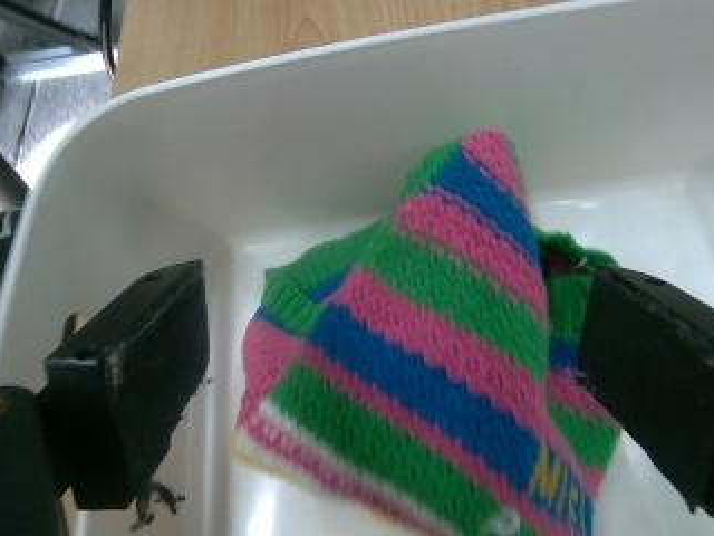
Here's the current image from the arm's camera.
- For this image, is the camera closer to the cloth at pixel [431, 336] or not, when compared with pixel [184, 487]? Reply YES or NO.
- YES
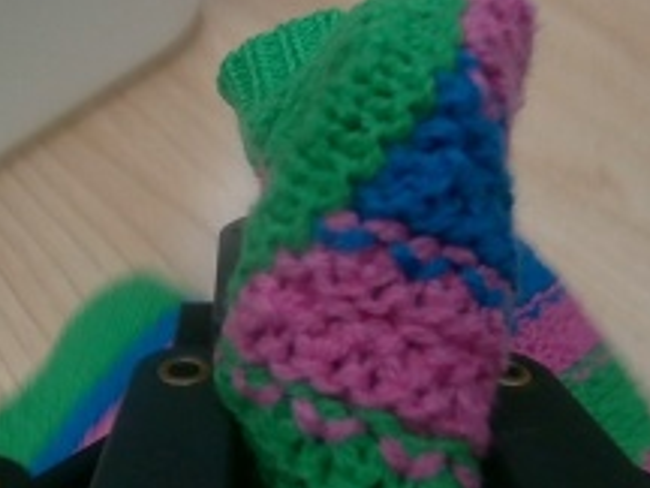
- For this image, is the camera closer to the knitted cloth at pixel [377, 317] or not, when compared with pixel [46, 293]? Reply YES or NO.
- YES
